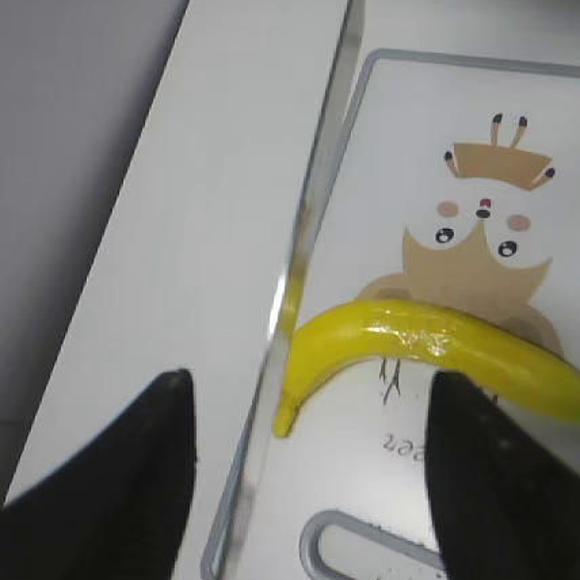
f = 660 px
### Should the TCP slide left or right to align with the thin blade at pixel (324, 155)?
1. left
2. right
2

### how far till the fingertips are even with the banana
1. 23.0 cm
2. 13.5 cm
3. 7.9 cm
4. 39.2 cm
1

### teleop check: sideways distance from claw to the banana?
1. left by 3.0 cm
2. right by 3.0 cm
2

